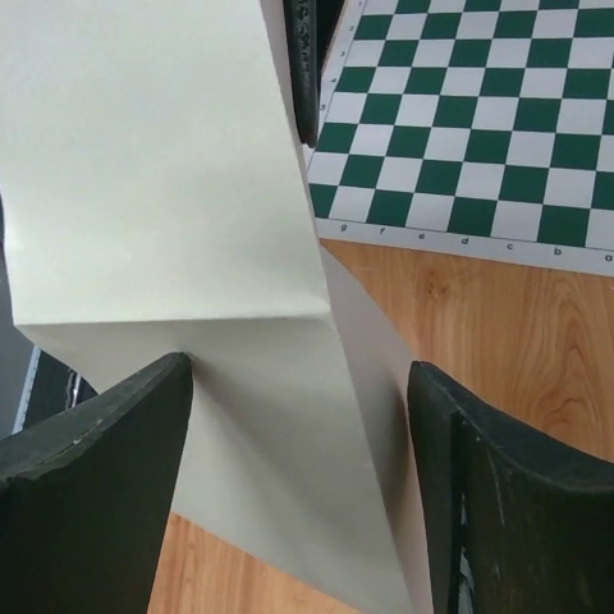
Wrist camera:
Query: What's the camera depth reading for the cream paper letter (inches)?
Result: 5.3 in
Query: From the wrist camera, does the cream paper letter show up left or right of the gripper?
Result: left
